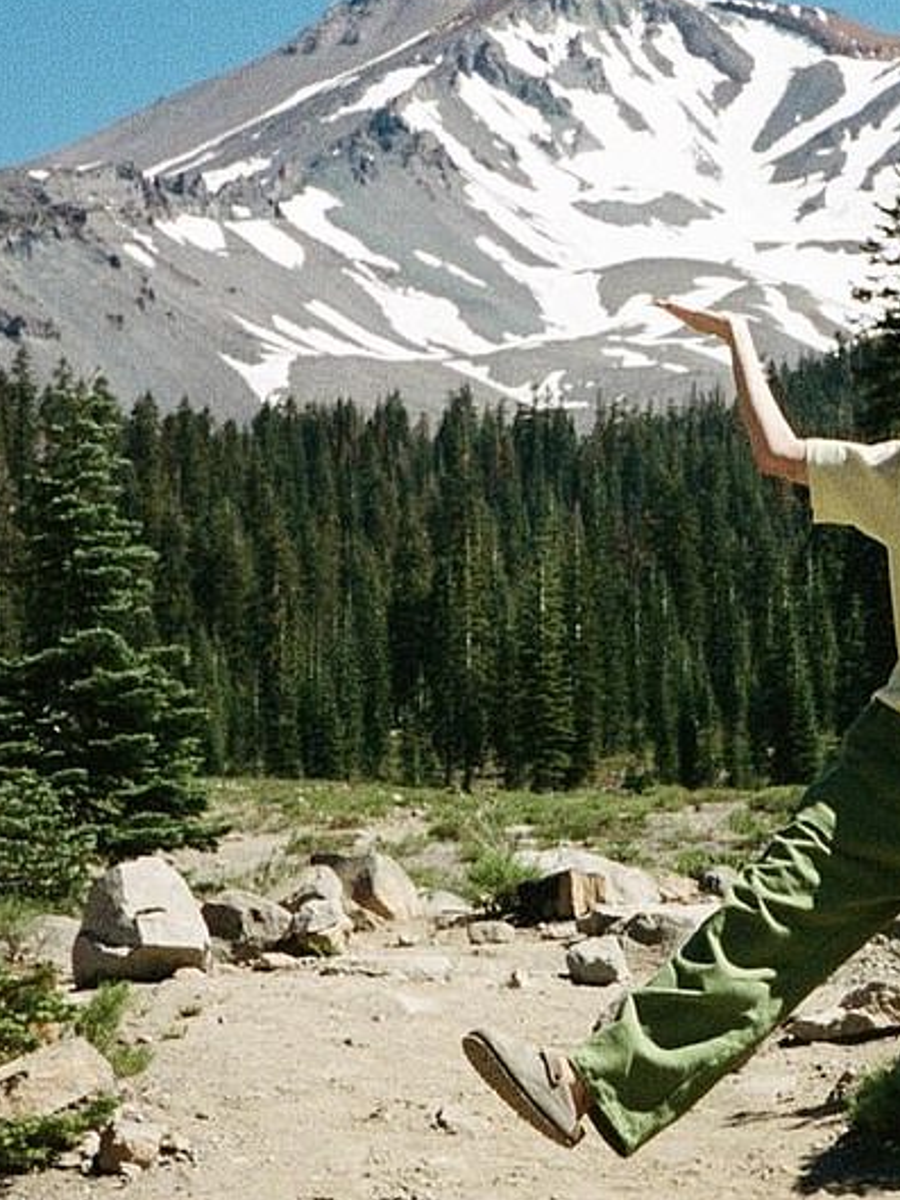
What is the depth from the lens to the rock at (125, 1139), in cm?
741.8
